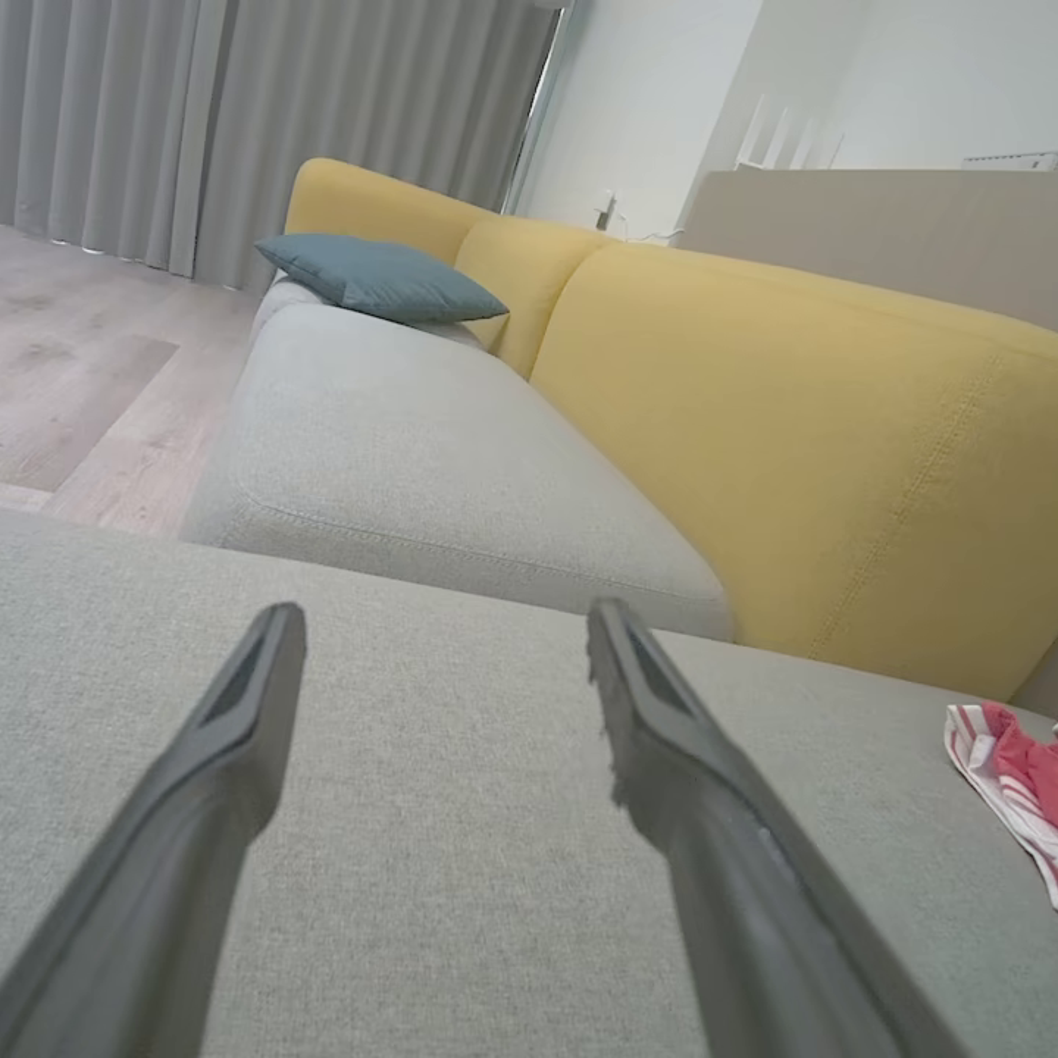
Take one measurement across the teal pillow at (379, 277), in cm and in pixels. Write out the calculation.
Physical size ≈ 65.0 cm
Edge pixels: (256, 245), (506, 311)
Size in pixels = √((506 − 256)² + (311 − 245)²) = 259 px
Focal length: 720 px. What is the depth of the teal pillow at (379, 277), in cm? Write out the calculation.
Depth = focal length × physical size ÷ size in pixels = 720 × 65.0 ÷ 259 = 180.7 cm
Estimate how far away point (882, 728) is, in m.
0.472
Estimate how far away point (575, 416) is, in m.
1.362
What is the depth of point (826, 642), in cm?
72.4
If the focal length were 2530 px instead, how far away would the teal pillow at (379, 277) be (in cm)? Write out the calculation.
Depth = focal length × physical size ÷ size in pixels = 2530 × 65.0 ÷ 259 = 634.9 cm
